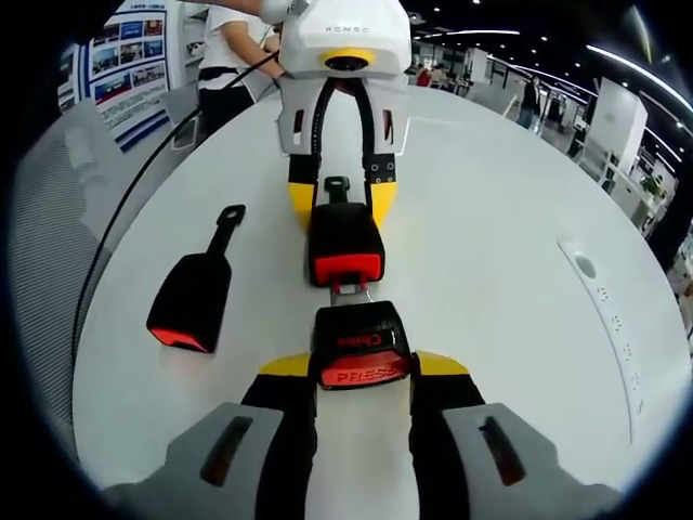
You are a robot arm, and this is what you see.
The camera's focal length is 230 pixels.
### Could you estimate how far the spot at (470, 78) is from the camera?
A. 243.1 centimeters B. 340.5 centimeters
B. 340.5 centimeters

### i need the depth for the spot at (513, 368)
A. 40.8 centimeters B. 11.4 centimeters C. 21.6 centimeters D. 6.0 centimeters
B. 11.4 centimeters

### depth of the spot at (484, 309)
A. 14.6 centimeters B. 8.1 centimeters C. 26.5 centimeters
A. 14.6 centimeters

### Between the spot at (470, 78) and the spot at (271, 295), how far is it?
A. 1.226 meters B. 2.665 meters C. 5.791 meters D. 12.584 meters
C. 5.791 meters

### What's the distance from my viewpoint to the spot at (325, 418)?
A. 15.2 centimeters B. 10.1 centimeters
B. 10.1 centimeters

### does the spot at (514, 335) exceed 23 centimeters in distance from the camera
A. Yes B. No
B. No

